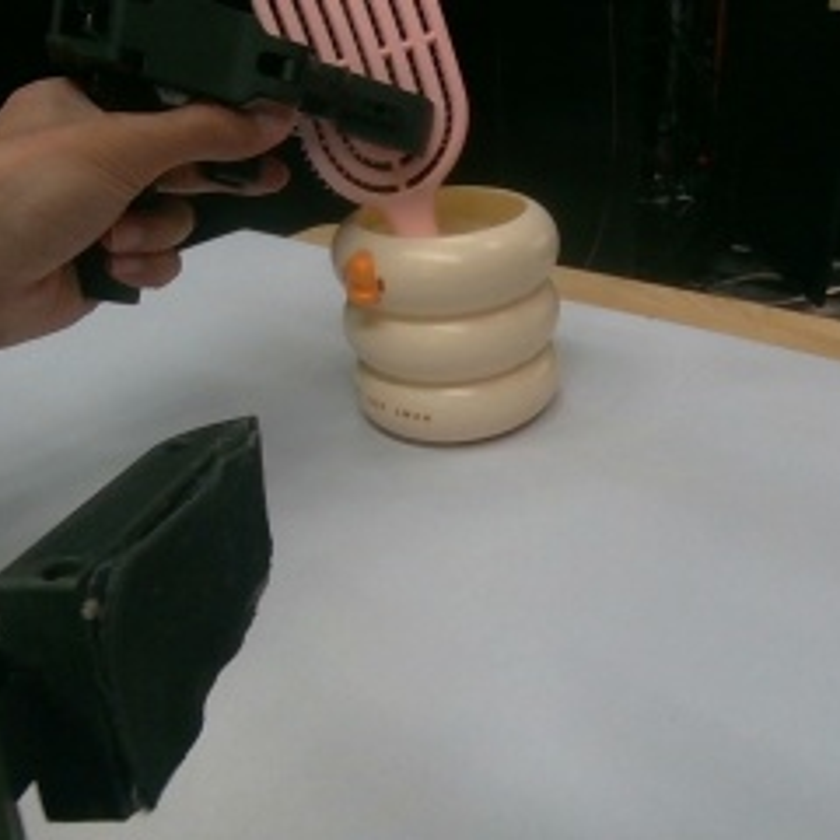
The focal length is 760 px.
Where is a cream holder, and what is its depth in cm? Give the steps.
Location: (456, 306)
Opposite edges: (344, 315), (558, 315)
Size in the image = 558 - 344 = 214 px
Actual size: about 9.6 cm
Distance from the camera = focal length * actual size / size in the image = 760 * 9.6 / 214 = 34.1 cm
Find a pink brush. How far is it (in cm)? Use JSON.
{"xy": [383, 40], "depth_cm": 31.0}
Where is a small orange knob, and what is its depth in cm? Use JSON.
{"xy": [362, 274], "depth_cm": 31.4}
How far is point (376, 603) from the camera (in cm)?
27.2
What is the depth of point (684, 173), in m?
1.906
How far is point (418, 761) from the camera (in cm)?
21.8
